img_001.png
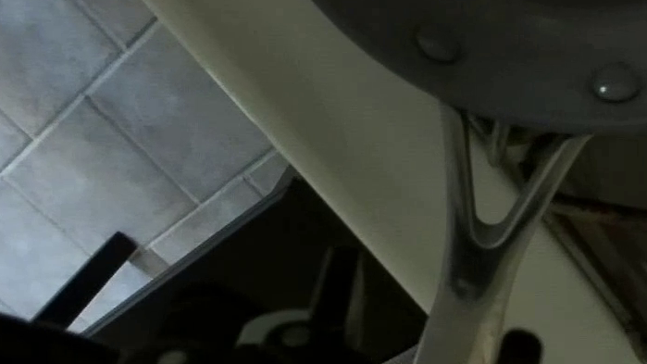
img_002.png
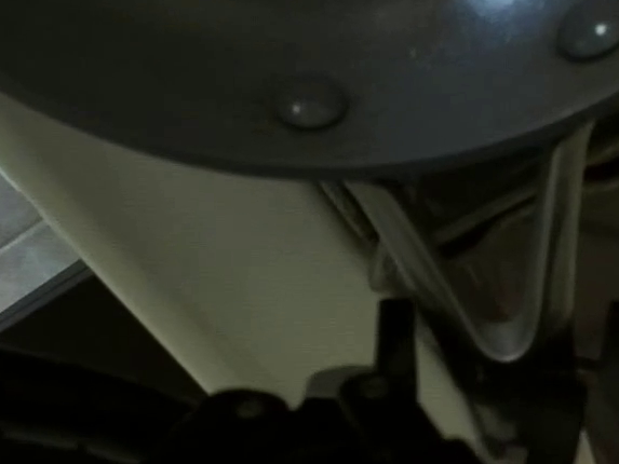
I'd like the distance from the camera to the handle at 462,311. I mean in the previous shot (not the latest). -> 20.1 centimetres
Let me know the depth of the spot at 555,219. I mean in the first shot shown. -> 29.4 centimetres
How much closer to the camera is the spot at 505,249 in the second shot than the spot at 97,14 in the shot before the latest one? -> 104.3 centimetres
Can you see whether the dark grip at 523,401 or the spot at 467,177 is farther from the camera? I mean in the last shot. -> the spot at 467,177
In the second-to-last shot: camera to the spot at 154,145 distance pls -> 139.6 centimetres
